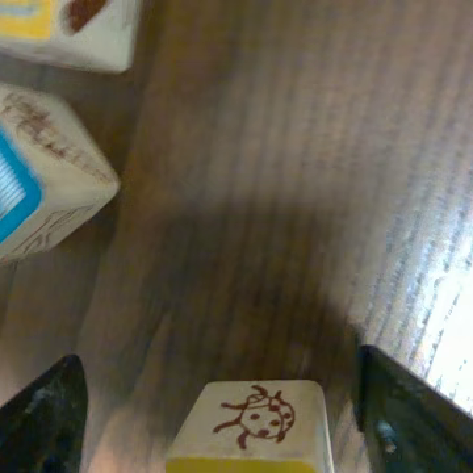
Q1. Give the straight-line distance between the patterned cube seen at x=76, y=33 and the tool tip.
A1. 3.2 in.

